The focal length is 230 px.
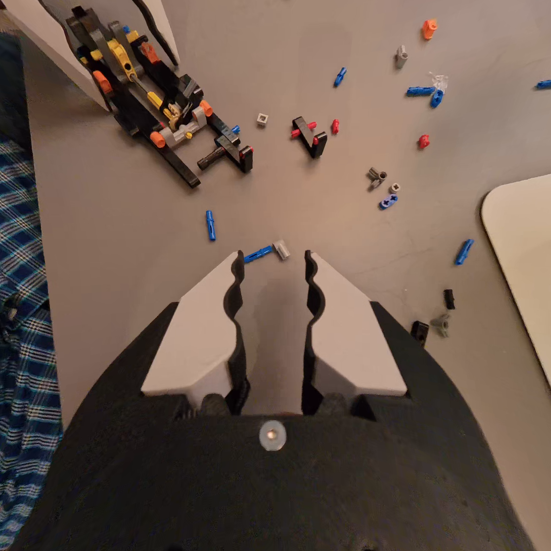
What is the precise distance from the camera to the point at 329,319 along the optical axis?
84 millimetres

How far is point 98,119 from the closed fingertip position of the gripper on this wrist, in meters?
0.20

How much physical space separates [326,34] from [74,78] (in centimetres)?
22.3

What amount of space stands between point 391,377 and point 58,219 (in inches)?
9.73

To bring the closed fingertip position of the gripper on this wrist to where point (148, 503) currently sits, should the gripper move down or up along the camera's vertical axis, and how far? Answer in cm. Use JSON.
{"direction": "down", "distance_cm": 5.5}

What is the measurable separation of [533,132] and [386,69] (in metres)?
0.15

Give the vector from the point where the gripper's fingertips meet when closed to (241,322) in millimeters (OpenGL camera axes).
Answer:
(-26, -51, -25)

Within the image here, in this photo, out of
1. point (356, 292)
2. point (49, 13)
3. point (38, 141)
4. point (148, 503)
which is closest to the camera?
point (148, 503)

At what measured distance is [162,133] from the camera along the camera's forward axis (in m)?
0.18

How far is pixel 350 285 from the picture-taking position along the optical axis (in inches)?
4.05

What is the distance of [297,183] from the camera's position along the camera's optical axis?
19.8 cm

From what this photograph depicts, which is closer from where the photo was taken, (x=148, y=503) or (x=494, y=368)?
(x=148, y=503)

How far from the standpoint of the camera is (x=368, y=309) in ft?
0.29

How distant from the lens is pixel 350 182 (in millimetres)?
200

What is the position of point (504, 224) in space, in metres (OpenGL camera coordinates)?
(0.194, 0.043, -0.196)

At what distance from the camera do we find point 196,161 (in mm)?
197

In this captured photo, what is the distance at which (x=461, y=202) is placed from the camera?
201 millimetres

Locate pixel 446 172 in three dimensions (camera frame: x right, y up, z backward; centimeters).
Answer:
(15.2, 9.1, -20.6)

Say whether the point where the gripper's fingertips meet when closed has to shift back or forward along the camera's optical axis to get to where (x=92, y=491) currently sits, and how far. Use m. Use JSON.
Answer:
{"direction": "back", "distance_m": 0.111}

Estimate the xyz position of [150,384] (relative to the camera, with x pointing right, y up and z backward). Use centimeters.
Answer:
(-3.4, -3.0, -6.3)

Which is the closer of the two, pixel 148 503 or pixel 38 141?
pixel 148 503

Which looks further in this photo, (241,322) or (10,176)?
(10,176)

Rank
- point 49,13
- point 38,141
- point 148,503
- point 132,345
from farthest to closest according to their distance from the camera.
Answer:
point 38,141, point 49,13, point 132,345, point 148,503

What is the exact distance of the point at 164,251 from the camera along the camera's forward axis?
0.18 m

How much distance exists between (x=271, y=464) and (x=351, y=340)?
0.143 feet

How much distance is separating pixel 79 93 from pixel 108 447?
281 millimetres

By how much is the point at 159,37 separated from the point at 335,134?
0.16 metres
